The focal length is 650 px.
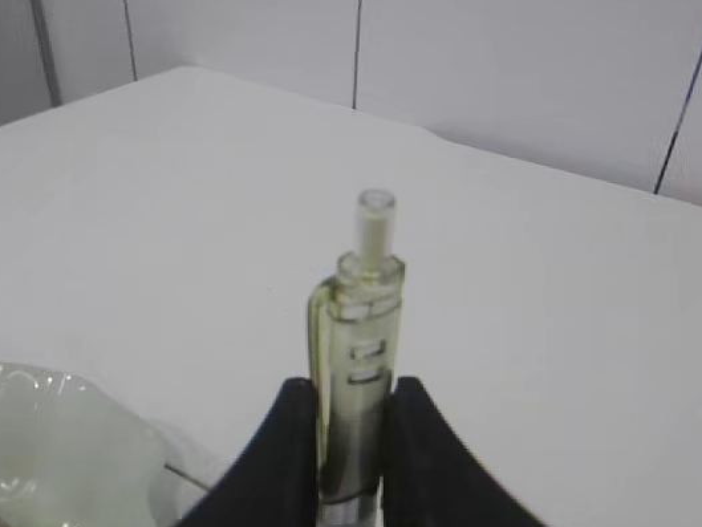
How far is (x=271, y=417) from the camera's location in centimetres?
10.1

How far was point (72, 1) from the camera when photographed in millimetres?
1080

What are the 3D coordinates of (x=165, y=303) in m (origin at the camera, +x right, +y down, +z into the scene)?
(-0.149, 0.032, 0.523)

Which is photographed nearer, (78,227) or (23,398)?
(23,398)

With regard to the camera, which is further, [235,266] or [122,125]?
[122,125]

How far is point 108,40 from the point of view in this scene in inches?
42.70

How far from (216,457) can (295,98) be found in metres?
0.656

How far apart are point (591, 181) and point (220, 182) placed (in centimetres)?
42.7

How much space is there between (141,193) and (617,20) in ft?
1.774

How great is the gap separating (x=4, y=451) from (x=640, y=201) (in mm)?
653

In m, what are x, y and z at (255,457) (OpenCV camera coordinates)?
(-0.013, 0.026, 0.089)

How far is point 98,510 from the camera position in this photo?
0.338m

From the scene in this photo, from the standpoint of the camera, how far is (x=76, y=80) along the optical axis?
117.1 centimetres

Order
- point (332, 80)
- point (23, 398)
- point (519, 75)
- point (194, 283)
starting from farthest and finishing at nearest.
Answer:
1. point (332, 80)
2. point (519, 75)
3. point (194, 283)
4. point (23, 398)

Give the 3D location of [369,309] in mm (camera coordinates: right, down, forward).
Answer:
(3, 7, 99)

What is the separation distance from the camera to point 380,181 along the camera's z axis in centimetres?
73.3

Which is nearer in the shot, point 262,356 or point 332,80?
point 262,356

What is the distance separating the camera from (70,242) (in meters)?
0.591

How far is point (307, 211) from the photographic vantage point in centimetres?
66.2

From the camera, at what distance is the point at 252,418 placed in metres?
0.424

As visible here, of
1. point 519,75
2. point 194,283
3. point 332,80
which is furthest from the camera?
point 332,80

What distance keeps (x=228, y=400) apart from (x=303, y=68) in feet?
2.017

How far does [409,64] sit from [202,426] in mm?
588
